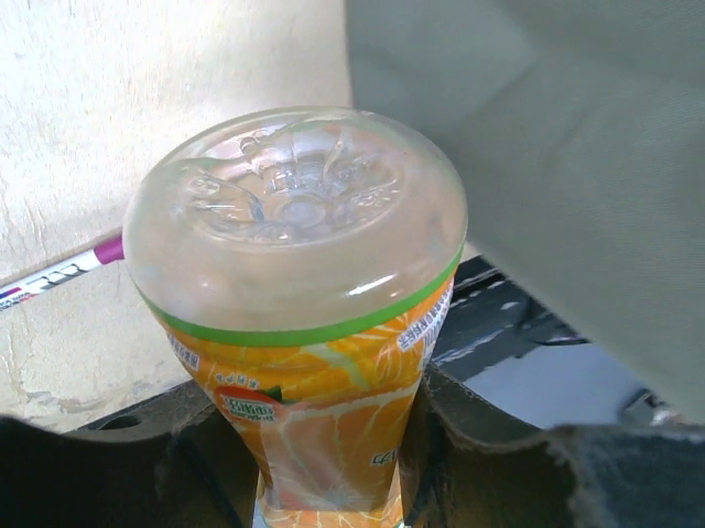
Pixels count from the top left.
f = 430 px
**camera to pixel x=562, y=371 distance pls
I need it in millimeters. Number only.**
579

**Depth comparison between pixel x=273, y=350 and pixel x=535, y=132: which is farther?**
pixel x=535, y=132

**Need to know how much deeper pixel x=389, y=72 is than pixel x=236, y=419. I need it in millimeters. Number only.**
163

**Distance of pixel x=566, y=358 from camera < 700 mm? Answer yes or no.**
yes

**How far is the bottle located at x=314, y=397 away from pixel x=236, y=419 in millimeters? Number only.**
20

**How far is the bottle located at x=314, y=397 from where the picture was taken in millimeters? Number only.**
71

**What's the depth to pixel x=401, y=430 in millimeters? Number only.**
93

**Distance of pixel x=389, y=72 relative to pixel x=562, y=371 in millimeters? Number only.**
494

